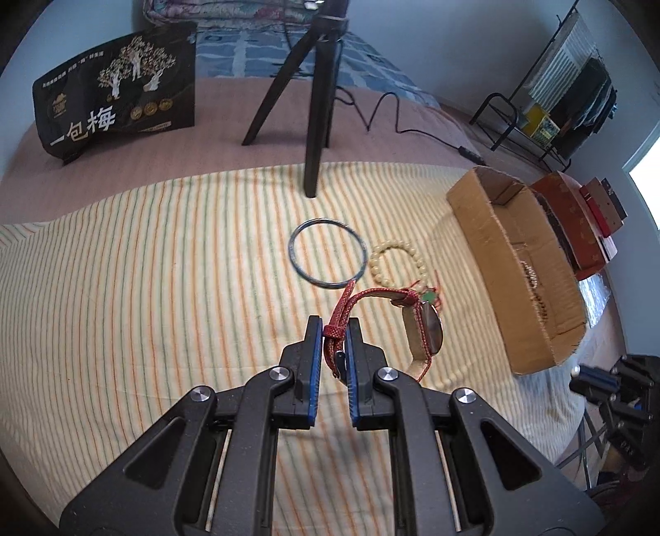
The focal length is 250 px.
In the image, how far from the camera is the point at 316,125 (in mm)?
208

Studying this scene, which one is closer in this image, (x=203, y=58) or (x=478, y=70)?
(x=203, y=58)

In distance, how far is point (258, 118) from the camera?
241 mm

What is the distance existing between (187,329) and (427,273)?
21.8 cm

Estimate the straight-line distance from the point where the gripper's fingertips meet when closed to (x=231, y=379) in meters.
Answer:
0.084

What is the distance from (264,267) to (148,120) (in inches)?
9.35

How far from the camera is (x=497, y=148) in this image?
1.482 meters

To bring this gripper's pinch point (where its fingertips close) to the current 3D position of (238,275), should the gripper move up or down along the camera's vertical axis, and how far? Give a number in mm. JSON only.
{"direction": "up", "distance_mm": 23}

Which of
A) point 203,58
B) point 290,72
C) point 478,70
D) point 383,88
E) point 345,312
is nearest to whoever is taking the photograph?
point 345,312

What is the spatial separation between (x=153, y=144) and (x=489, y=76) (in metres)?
2.239

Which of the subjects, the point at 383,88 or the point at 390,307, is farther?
the point at 383,88

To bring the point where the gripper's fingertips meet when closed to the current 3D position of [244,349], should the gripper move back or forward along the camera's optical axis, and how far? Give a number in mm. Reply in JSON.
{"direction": "forward", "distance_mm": 32}

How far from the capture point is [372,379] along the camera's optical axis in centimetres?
7.7

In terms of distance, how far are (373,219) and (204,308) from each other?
17.7 centimetres

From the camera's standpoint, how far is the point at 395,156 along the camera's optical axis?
335 mm

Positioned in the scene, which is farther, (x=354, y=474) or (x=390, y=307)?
(x=390, y=307)

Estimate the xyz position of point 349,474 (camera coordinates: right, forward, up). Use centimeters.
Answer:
(1.3, 13.6, -15.6)

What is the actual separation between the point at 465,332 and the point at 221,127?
0.372 m

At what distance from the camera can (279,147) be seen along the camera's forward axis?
278 mm

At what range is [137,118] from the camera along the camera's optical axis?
0.647ft

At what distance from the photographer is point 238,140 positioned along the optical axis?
26.8 cm

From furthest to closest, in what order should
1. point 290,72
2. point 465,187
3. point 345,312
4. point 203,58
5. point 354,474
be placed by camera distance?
point 203,58 > point 465,187 > point 290,72 > point 354,474 > point 345,312

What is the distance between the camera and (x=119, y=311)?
142mm

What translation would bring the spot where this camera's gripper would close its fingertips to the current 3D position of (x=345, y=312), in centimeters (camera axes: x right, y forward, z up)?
(0.7, -1.7, 1.1)

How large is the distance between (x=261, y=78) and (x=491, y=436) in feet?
1.712

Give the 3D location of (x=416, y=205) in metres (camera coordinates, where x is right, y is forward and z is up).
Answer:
(0.100, 0.285, 0.064)

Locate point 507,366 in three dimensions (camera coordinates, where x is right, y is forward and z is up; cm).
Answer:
(19.8, 21.8, -12.0)
